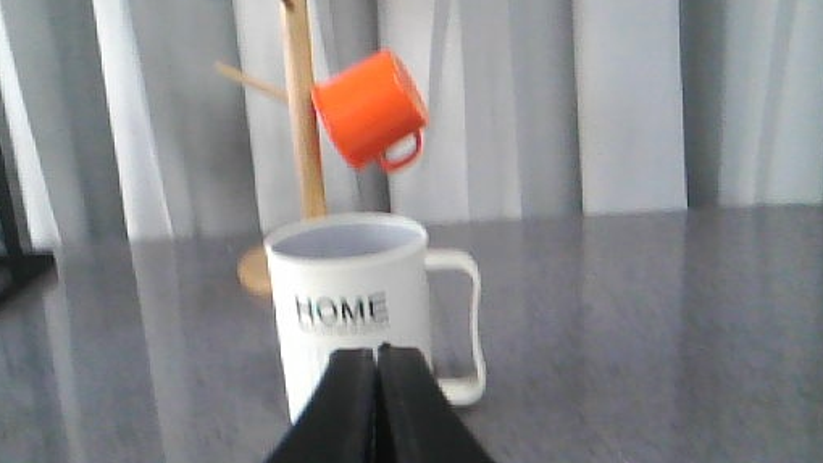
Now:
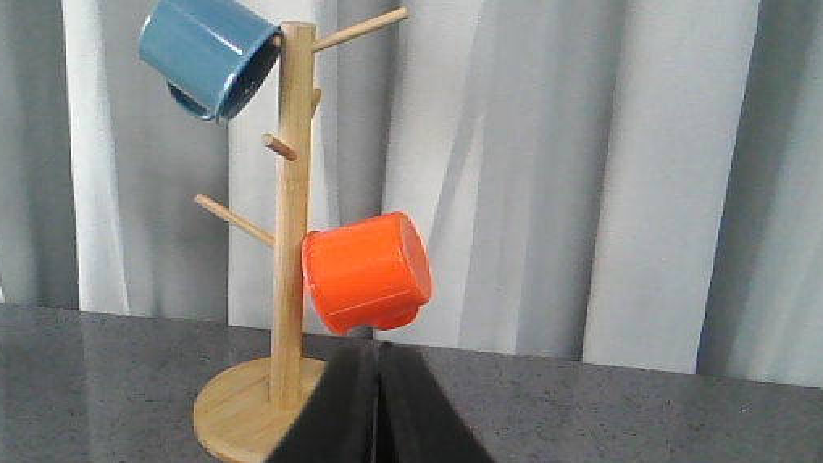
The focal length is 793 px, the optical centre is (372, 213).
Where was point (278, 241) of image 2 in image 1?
[290, 95]
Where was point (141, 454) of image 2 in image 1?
[194, 295]
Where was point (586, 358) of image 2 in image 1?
[587, 209]
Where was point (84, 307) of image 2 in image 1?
[132, 233]
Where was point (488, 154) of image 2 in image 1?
[467, 23]
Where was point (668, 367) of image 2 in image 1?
[662, 205]
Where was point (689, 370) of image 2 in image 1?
[682, 205]
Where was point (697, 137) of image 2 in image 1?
out of view
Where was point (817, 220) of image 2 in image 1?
[767, 36]
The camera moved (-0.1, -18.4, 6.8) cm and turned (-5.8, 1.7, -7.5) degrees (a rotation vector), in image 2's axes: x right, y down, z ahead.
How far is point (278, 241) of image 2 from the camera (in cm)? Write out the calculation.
In image 1: (290, 95)
Lens distortion: small
With the camera's turn undone = (290, 95) rotated by (5.8, -1.7, 7.5) degrees = (286, -1)
Parallax in y = -1 - 241 = -242 px
Pixels from centre = -1 - 213 = -214 px
Depth = (focal length * move down - pixels from centre * move ahead) / parallax = (793 * (-18.4) - (-214) * 6.8) / (-242) = (-14591.2 - (-1455.2)) / (-242) = -13136 / (-242) = 54.3 cm
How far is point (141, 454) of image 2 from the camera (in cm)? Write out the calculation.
In image 1: (194, 295)
Lens distortion: small
With the camera's turn undone = (194, 295) rotated by (5.8, -1.7, 7.5) degrees = (166, 189)
Parallax in y = 189 - 454 = -265 px
Pixels from centre = 189 - 213 = -24 px
Depth = (focal length * move down - pixels from centre * move ahead) / parallax = (793 * (-18.4) - (-24) * 6.8) / (-265) = (-14591.2 - (-163.2)) / (-265) = -14428 / (-265) = 54.4 cm
